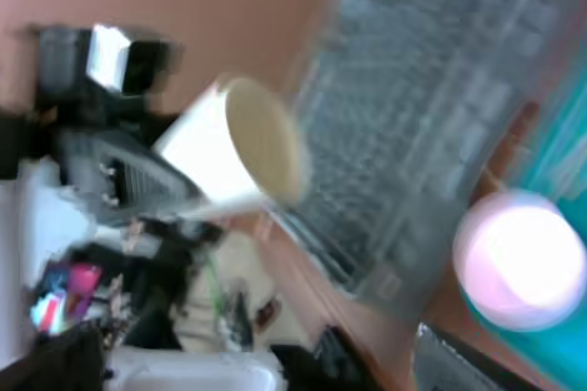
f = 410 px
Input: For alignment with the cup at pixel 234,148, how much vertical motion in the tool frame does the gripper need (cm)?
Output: Up by 0.5 centimeters
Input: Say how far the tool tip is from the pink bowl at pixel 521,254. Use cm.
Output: 42.2 centimeters
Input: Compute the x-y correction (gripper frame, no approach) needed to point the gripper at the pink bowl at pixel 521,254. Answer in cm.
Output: Right by 27.2 centimeters, then down by 15.6 centimeters
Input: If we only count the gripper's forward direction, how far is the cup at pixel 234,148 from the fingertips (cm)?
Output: 13.3 centimeters
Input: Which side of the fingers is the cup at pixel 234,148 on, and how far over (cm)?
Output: Left by 1.2 centimeters
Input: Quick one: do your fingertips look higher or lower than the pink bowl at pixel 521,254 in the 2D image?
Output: Lower
